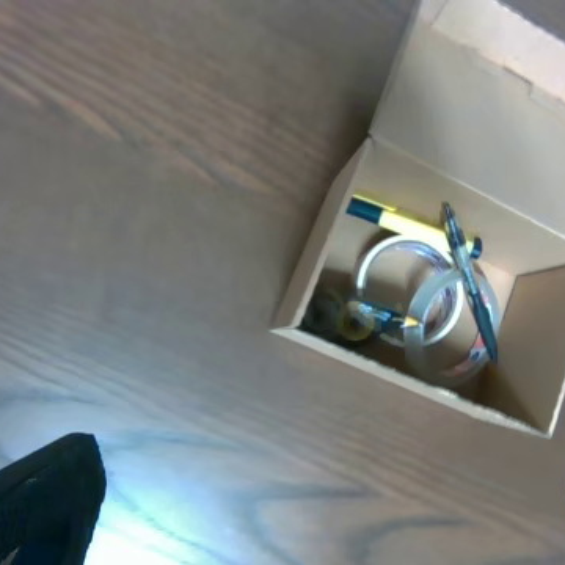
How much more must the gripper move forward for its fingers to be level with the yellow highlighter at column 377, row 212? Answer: 12.3 inches ahead.
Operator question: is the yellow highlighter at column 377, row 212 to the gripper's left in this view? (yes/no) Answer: no
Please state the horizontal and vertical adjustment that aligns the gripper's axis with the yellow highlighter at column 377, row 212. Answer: You'd move 1.3 inches to the right and 2.1 inches down.
